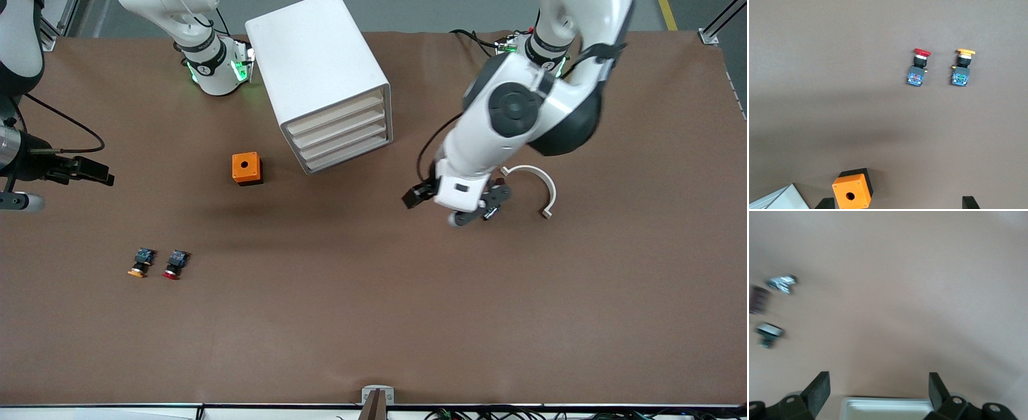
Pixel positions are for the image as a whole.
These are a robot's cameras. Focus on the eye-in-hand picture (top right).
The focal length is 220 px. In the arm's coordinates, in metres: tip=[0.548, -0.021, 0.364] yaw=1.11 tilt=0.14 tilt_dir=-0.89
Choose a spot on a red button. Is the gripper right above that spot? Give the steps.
Red button: at (918, 66)
Going straight down, the gripper lands at: (915, 109)
Gap right in the picture ≈ 0.007 m
Gap up in the picture ≈ 0.101 m
Picture right, in the arm's axes = (cos(yaw), sin(yaw)) = (cos(1.11), sin(1.11)) = (0.445, 0.896)
Picture up, in the arm's axes = (-sin(yaw), cos(yaw)) = (-0.896, 0.445)
Move = gap right · picture right + gap up · picture up = 0.007 · (0.445, 0.896) + 0.101 · (-0.896, 0.445) = (-0.087, 0.051) m
Goal = tip + move = (0.548, -0.021) + (-0.087, 0.051) = (0.461, 0.030) m
Length of the move = √((-0.087)² + 0.051²) = 0.101 m
Lined up (within 0.02 m)? 0.101 ≥ 0.02, so no
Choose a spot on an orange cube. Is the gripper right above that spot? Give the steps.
Orange cube: at (851, 189)
Going straight down, the gripper lands at: (915, 109)
Gap right in the picture ≈ -0.153 m
Gap up in the picture ≈ -0.182 m
Picture right, in the arm's axes = (cos(yaw), sin(yaw)) = (cos(1.11), sin(1.11)) = (0.445, 0.896)
Picture up, in the arm's axes = (-sin(yaw), cos(yaw)) = (-0.896, 0.445)
Move = gap right · picture right + gap up · picture up = -0.153 · (0.445, 0.896) + (-0.182) · (-0.896, 0.445) = (0.095, -0.218) m
Goal = tip + move = (0.548, -0.021) + (0.095, -0.218) = (0.643, -0.239) m
Length of the move = √(0.095² + (-0.218)²) = 0.238 m
Lined up (within 0.02 m)? 0.238 ≥ 0.02, so no
